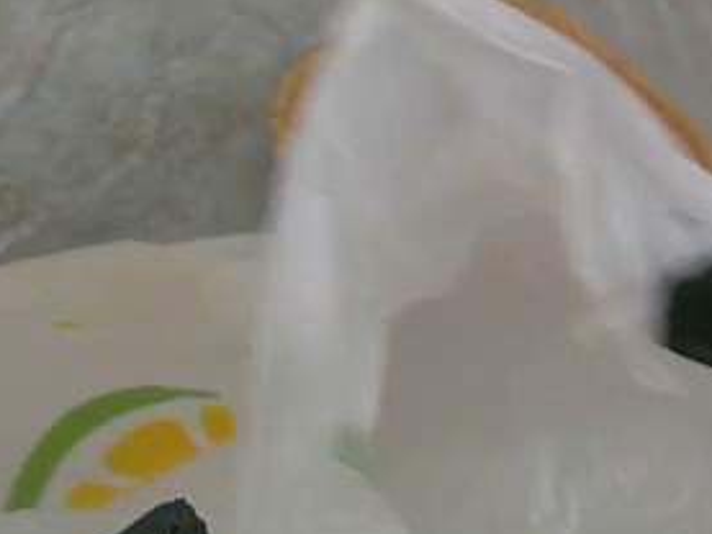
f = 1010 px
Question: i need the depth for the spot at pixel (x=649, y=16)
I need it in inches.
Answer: About 23.9 inches

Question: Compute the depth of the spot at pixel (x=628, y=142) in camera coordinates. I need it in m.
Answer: About 0.192 meters

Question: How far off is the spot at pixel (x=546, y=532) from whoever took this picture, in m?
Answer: About 0.409 meters

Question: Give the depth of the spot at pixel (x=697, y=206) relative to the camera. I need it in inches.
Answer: About 7.4 inches

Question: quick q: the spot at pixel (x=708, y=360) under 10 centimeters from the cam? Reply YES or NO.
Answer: NO

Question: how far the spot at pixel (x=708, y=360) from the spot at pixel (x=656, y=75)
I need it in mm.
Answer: About 425 millimeters

